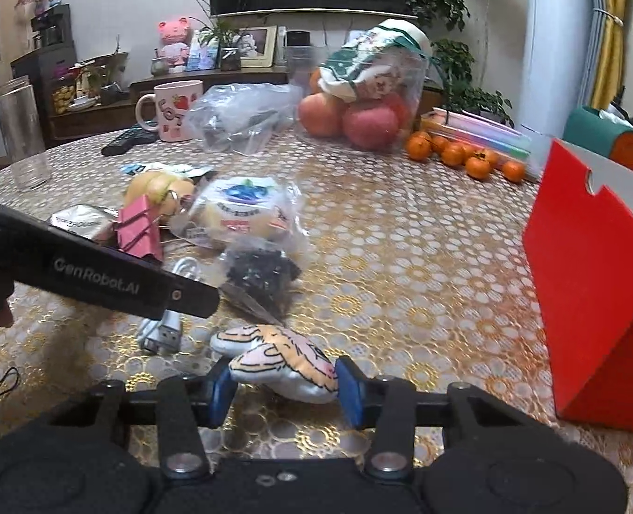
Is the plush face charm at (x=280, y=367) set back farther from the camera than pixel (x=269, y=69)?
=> no
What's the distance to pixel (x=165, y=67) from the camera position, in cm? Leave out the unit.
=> 174.7
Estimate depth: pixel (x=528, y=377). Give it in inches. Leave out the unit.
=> 6.9
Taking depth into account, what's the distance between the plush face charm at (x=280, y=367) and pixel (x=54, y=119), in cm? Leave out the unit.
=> 271.0
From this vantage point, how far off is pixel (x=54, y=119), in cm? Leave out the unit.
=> 182.9
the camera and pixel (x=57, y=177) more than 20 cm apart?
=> yes
